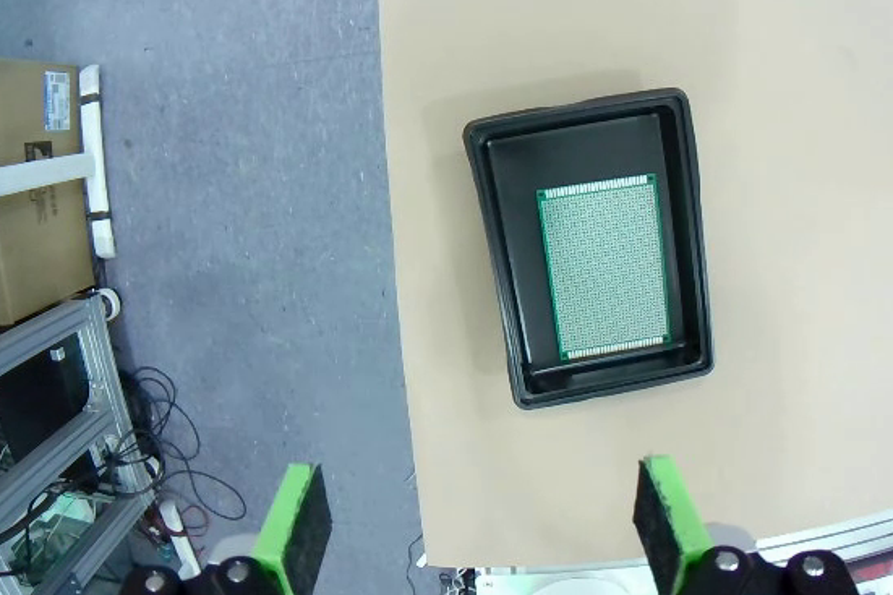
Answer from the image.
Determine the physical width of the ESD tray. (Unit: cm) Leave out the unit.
13.3
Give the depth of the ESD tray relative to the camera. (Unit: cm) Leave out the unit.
35.2
